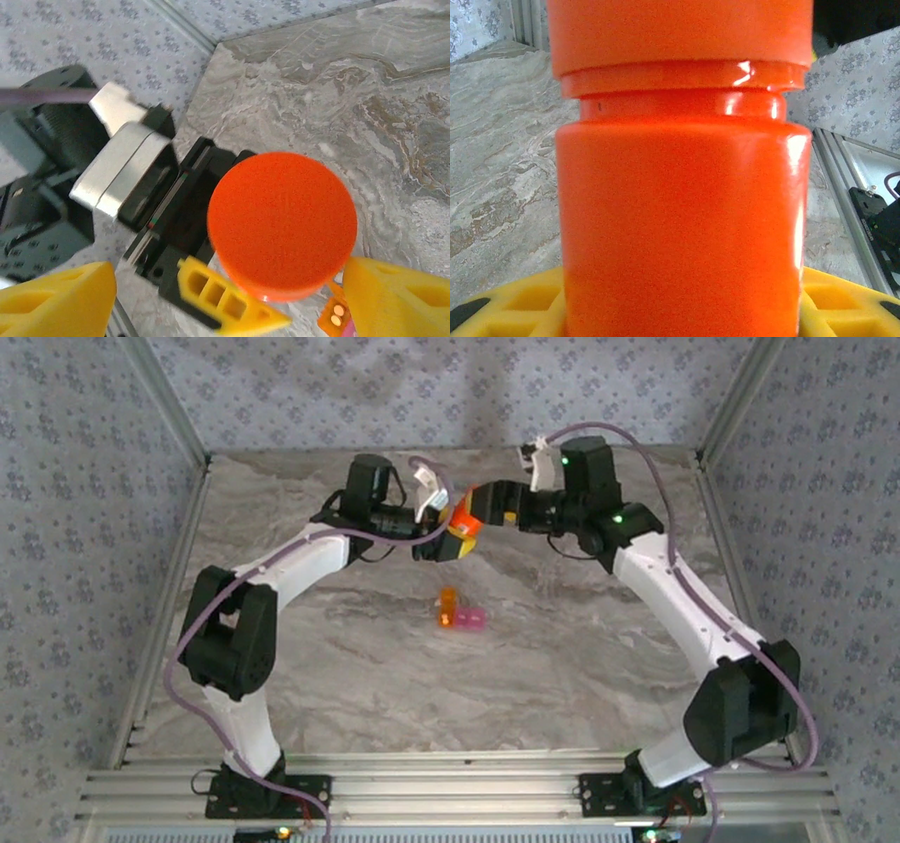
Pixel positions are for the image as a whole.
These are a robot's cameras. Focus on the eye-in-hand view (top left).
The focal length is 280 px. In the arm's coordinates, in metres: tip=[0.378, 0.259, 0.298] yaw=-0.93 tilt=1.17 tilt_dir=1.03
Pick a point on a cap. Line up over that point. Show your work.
Cap: at (280, 224)
Where the gripper would land: (419, 316)
Error right in the image ≈ 0.022 m (measured in the arm's xy plane; from this camera angle, the point appears left of the landing spot)
Error up in the image ≈ 0.012 m
Image right, in the arm's axes = (cos(yaw), sin(yaw)) = (cos(-0.93), sin(-0.93)) = (0.598, -0.802)
Image up, in the arm's axes = (-sin(yaw), cos(yaw)) = (0.802, 0.598)
Move = error right × image right + error up × image up = 0.022 × (0.598, -0.802) + 0.012 × (0.802, 0.598) = (0.023, -0.010) m
New position = tip + move = (0.378, 0.259) + (0.023, -0.010) = (0.401, 0.249) m
Distance to move = √(0.023² + (-0.010)²) = 0.025 m
Lined up already (within 0.02 m)? 0.025 ≥ 0.02, so no
